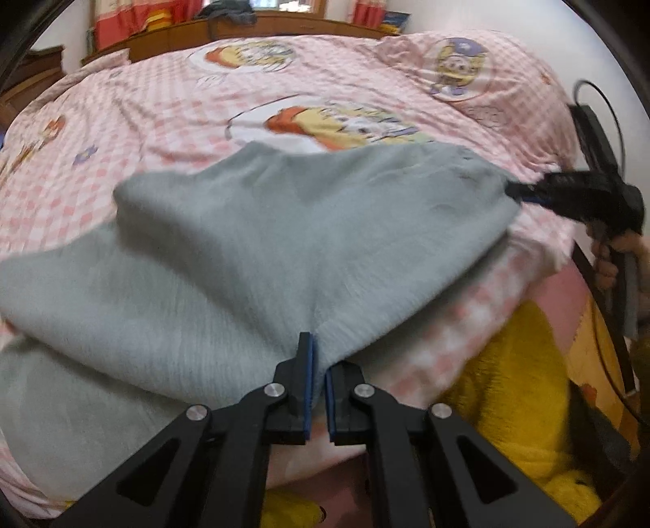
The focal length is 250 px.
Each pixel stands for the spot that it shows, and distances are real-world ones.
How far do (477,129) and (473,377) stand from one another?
65.5 centimetres

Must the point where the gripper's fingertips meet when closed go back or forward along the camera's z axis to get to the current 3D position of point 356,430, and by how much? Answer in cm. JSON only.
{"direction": "back", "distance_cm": 6.5}

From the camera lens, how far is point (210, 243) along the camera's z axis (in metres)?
0.144

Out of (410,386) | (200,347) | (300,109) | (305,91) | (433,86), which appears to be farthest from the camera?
(433,86)

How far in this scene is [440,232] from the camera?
17.5cm

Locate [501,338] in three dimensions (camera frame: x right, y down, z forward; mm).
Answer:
(197, 63, 202)

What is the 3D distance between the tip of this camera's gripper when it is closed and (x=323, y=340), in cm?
1.6

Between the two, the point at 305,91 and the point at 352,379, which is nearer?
the point at 352,379

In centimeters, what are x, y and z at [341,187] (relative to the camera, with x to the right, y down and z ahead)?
(2.2, -7.7, 20.0)

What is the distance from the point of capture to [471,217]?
0.193 m

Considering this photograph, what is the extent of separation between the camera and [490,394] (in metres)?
0.176

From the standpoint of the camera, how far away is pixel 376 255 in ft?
0.518

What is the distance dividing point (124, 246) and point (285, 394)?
0.172 meters

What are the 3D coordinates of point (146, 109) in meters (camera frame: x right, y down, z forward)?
(-0.340, -0.342, 0.329)

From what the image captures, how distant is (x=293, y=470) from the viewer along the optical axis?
0.418 ft

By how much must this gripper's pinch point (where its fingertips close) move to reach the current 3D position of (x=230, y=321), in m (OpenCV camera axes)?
(-0.047, -0.010, 0.003)

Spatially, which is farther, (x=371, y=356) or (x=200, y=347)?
(x=371, y=356)

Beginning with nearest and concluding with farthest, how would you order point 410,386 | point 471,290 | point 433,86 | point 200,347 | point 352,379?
point 352,379 → point 200,347 → point 410,386 → point 471,290 → point 433,86

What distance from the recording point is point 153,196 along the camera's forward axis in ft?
0.498

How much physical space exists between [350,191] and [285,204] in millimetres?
56

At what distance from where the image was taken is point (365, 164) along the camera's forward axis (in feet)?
0.720

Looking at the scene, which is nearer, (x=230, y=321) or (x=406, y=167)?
(x=230, y=321)

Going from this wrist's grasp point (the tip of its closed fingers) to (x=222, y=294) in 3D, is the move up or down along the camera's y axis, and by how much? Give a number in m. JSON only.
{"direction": "up", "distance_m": 0.025}

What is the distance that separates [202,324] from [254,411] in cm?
7.9

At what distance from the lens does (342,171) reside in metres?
0.209

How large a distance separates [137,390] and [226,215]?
131 millimetres

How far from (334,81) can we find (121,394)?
757 mm
